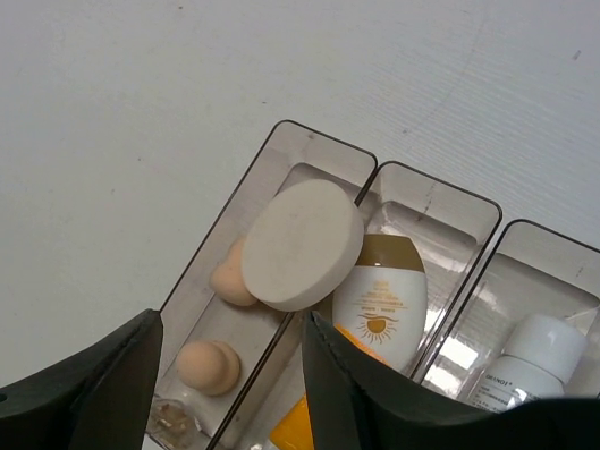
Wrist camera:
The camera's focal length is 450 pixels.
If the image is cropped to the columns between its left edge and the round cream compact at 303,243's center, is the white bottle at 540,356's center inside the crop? No
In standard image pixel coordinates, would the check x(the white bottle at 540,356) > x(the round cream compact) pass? Yes
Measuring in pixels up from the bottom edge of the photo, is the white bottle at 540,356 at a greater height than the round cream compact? No
